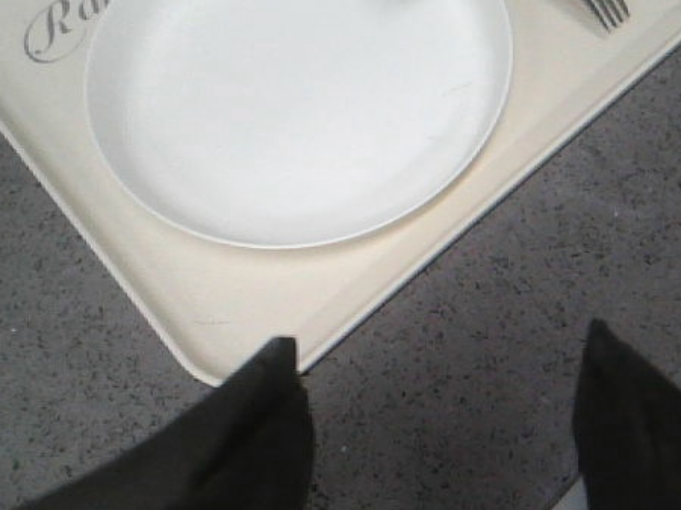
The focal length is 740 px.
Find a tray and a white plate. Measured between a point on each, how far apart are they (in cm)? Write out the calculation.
Tray: pixel (214, 300), depth ≈ 29.6 cm
White plate: pixel (298, 73), depth ≈ 33.7 cm
Gap in the image plane ≈ 10.2 cm
Depth gap = 33.7 − 29.6 = 4.1 cm
Straight-line distance = √(gap in the image plane² + depth gap²) = √(10.2² + 4.1²) = 11.0 cm
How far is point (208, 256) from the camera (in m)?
0.304
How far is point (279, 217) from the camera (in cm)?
30.7
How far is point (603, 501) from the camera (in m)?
0.103
